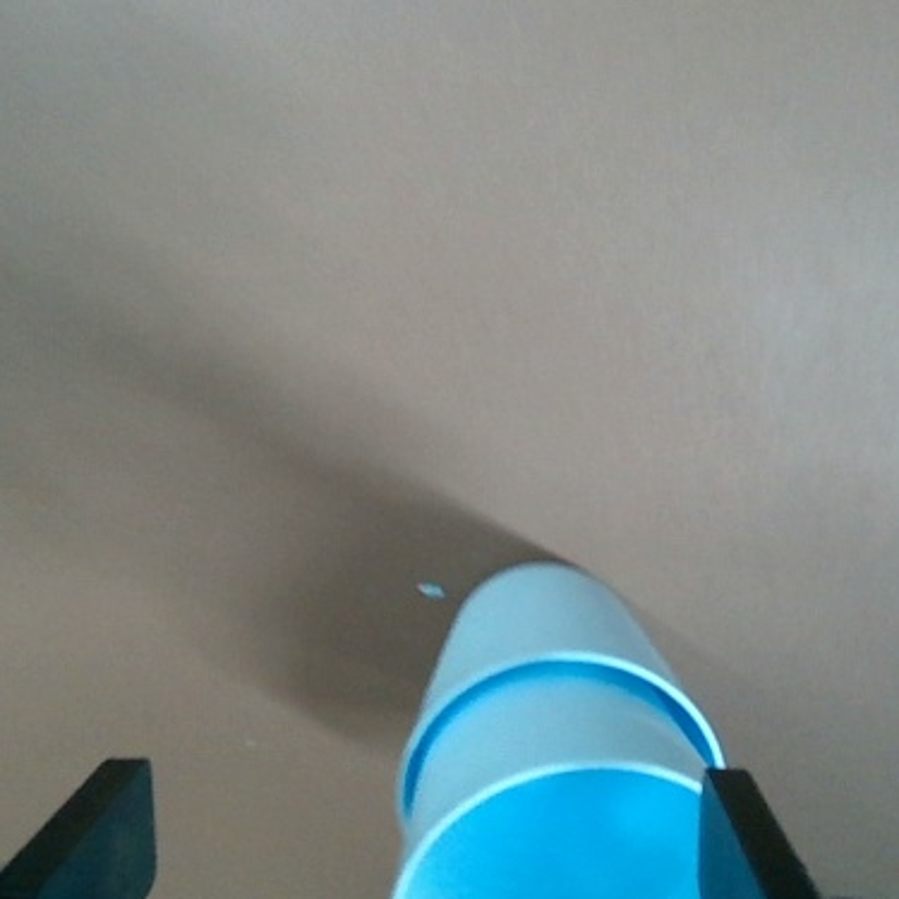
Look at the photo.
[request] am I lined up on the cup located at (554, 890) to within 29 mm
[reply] no
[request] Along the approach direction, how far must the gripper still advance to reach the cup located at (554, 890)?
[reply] 33 mm
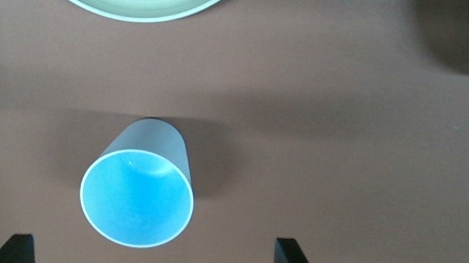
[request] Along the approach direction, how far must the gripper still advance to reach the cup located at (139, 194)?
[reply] 168 mm
